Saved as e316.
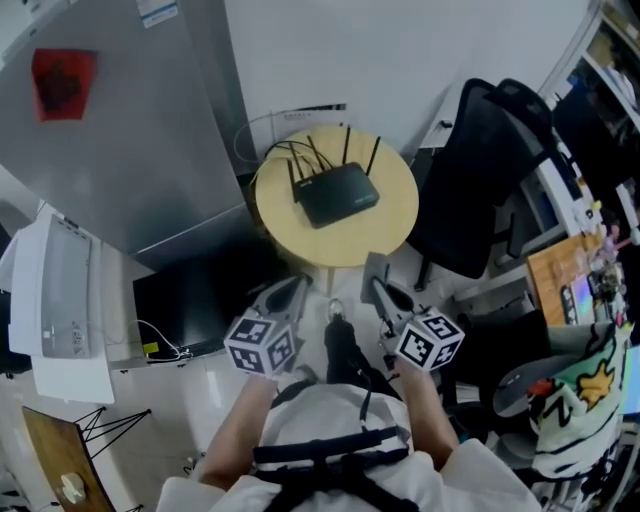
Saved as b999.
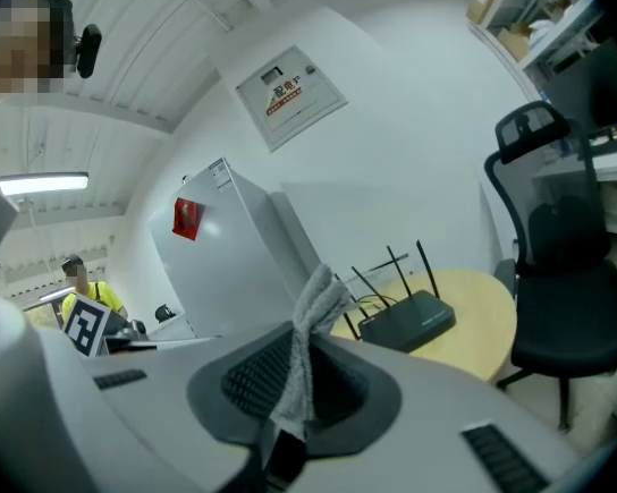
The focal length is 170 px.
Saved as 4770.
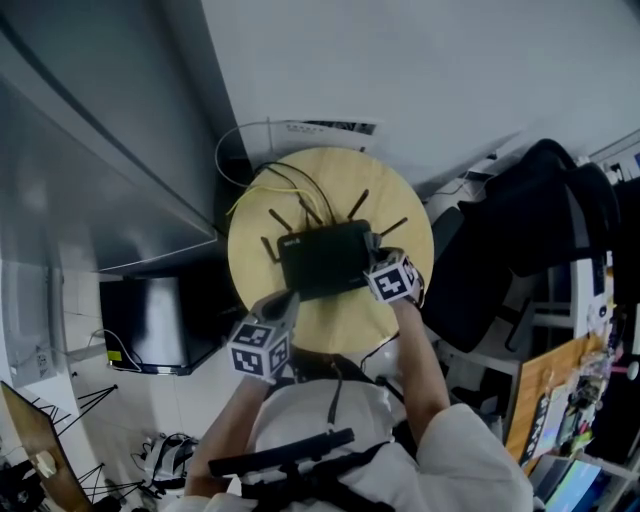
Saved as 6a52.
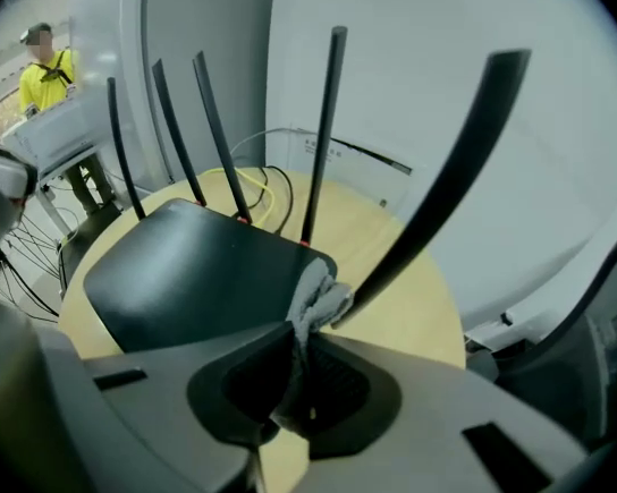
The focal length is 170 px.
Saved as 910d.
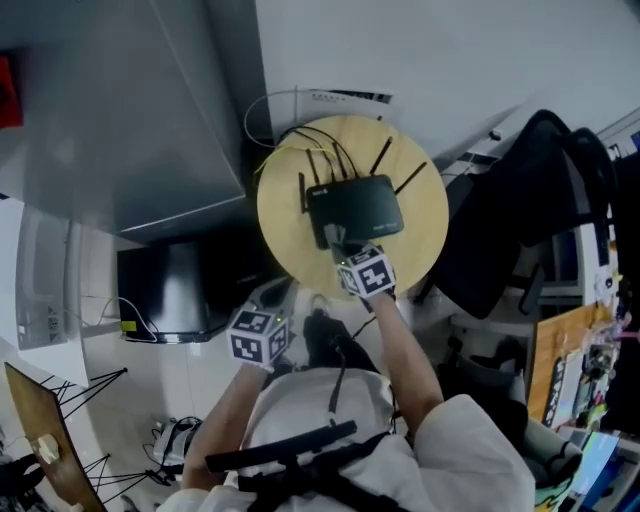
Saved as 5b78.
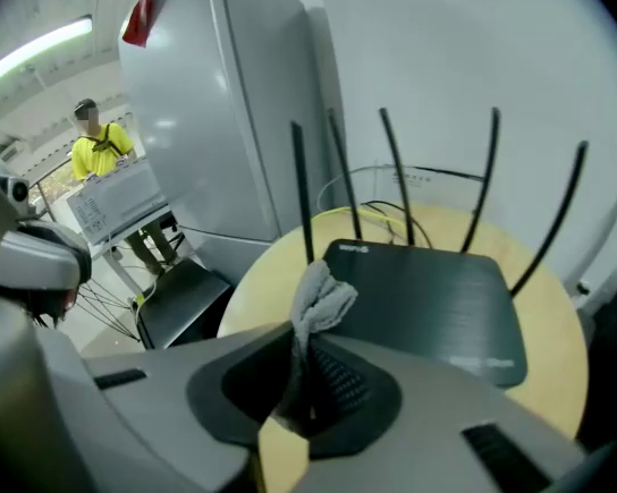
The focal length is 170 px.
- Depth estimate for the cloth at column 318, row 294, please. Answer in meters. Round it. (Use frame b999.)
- 0.12 m.
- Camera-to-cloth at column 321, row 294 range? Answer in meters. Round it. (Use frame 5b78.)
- 0.11 m.
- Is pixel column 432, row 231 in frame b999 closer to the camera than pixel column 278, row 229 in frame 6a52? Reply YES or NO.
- NO.
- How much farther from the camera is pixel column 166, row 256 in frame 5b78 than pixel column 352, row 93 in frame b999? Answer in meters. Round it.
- 0.81 m.
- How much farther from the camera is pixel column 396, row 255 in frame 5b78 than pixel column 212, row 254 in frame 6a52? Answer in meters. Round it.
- 0.06 m.
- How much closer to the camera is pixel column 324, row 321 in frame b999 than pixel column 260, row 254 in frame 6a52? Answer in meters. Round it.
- 0.06 m.
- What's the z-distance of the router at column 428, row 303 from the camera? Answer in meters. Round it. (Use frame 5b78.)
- 0.16 m.
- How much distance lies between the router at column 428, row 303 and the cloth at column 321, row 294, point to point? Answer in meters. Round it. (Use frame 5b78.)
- 0.13 m.
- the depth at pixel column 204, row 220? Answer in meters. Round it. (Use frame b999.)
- 0.60 m.
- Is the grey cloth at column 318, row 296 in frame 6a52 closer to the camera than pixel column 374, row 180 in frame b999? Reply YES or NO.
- YES.
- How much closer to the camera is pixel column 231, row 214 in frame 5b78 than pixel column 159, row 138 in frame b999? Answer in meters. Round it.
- 0.91 m.
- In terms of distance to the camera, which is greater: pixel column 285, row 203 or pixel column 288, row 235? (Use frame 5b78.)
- Pixel column 285, row 203.
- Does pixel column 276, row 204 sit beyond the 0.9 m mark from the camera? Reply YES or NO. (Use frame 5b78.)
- NO.
